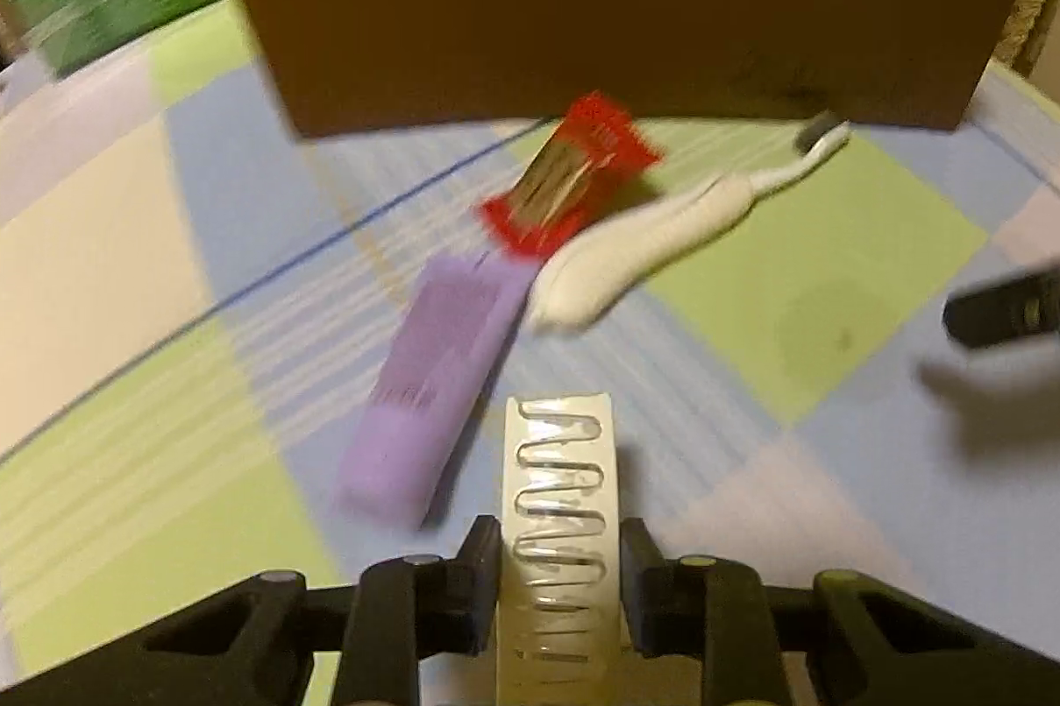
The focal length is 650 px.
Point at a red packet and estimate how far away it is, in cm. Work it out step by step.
Pixel: (572, 172)
Endpoints: (500, 245), (630, 118)
Span in the image = sqrt((630 - 500)^2 + (245 - 118)^2) = 182 px
Physical span ≈ 6.9 cm
Depth = focal length * physical span / span in the image = 650 * 6.9 / 182 = 24.6 cm
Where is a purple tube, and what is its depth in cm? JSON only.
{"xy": [437, 386], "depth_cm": 19.4}
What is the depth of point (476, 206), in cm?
26.0
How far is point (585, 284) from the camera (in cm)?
22.2
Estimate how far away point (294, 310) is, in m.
0.24
